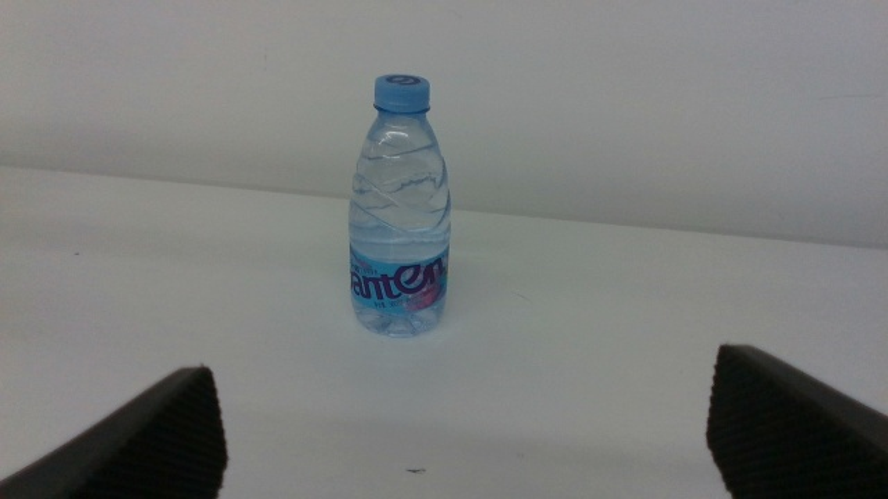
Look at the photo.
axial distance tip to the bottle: 9.6 inches
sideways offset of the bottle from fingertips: Left 1.2 inches
